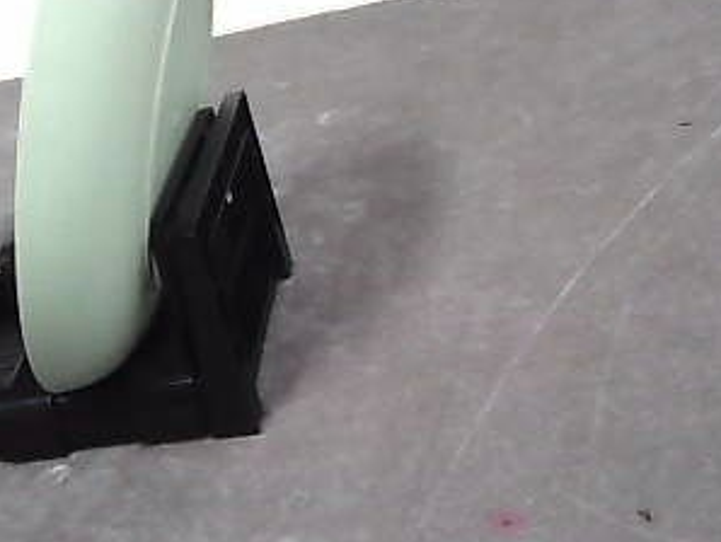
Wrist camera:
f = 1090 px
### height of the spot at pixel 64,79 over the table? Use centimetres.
13.7 centimeters

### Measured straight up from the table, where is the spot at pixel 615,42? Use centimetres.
0.0 centimeters

